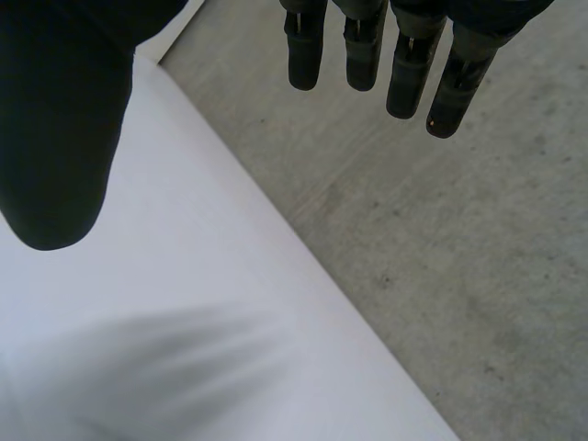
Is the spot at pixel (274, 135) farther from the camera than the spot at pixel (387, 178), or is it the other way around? spot at pixel (274, 135)
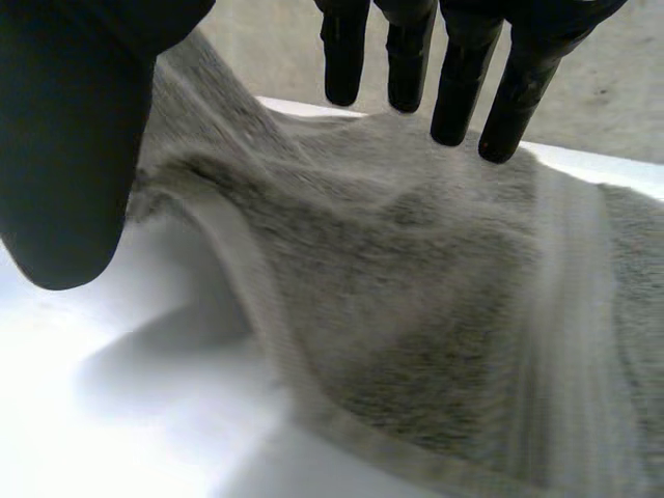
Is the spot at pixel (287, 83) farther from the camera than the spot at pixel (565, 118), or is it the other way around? spot at pixel (287, 83)
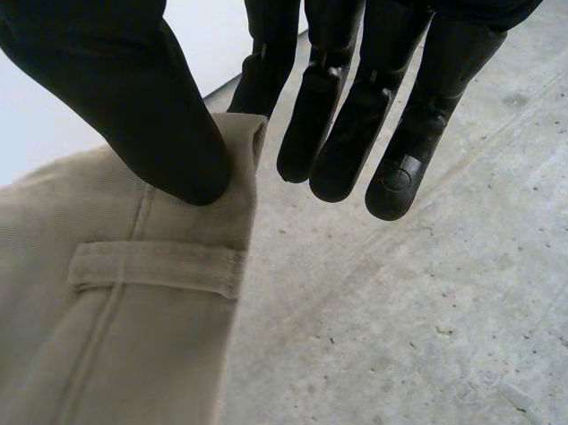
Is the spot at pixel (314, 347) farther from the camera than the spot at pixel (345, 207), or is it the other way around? spot at pixel (345, 207)
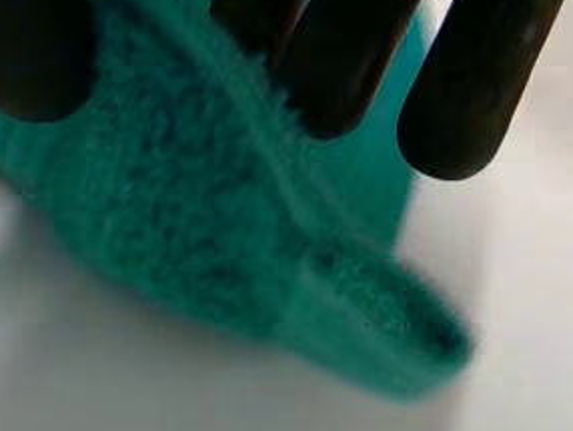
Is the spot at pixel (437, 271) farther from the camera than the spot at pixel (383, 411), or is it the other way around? spot at pixel (437, 271)
